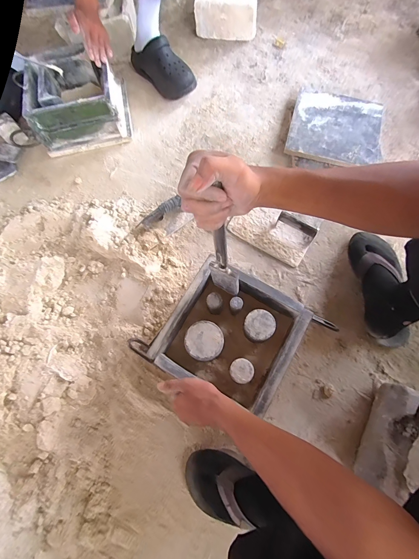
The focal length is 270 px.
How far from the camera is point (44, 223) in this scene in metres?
0.733

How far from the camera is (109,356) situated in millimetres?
627

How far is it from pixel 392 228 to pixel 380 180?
0.204 feet

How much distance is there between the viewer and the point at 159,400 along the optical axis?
23.52 inches

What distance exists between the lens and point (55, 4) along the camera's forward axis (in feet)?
2.571

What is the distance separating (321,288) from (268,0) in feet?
3.430

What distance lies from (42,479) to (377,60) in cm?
143.3

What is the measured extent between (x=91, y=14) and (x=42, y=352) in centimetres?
83.1

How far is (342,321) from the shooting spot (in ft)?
2.100

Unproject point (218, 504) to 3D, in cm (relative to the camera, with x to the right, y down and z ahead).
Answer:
(1.6, 42.1, 51.4)

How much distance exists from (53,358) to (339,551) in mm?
595

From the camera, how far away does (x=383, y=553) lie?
0.696ft

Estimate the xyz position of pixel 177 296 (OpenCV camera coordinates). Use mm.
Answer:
(-79, 42, 672)

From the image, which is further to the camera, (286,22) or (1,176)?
(286,22)

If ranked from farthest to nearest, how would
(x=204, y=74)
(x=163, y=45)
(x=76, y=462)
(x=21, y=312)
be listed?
1. (x=204, y=74)
2. (x=163, y=45)
3. (x=21, y=312)
4. (x=76, y=462)

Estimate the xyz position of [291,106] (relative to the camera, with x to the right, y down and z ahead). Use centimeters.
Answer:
(24.5, -51.9, 82.5)

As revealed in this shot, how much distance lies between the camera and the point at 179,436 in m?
0.583

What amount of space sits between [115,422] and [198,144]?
0.745 meters

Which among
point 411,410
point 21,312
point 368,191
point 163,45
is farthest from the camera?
point 163,45

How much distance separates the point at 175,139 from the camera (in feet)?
2.623

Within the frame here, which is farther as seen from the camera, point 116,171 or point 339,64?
point 339,64

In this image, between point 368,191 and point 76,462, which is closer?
point 368,191

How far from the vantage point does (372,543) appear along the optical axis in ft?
0.723
